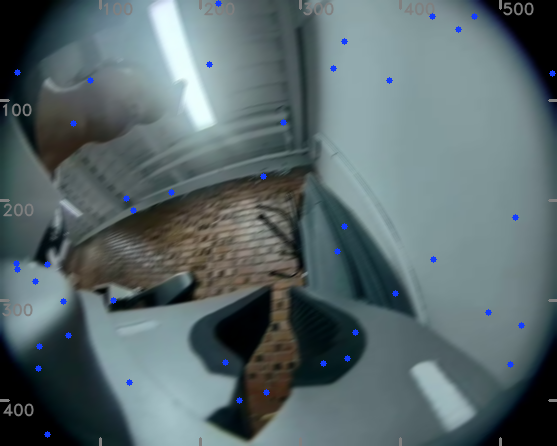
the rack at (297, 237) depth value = 0.50 m
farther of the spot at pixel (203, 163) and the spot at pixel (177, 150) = the spot at pixel (203, 163)
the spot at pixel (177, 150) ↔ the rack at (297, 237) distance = 1.52 m
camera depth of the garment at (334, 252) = 0.27 m
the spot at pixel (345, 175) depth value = 0.71 m
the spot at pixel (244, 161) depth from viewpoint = 1.25 m
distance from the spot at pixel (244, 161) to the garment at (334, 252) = 1.28 m
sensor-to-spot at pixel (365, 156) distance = 0.51 m
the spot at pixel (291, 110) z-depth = 1.04 m
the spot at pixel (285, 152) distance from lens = 1.23 m
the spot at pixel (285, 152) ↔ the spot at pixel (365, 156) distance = 0.89 m
